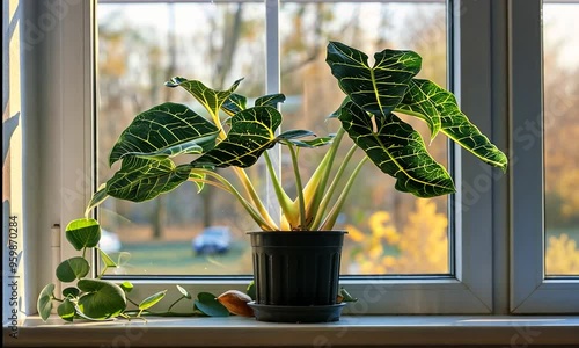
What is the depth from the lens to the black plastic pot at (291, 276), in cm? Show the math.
Opposite edges: (249, 303), (344, 303)
Actual size across the view ≈ 15.6 cm
Apparent size = 344 − 249 = 95 px
Focal length ≈ 850 px
Distance from the camera = focal length × actual size ÷ apparent size = 850 × 15.6 ÷ 95 = 139.6 cm
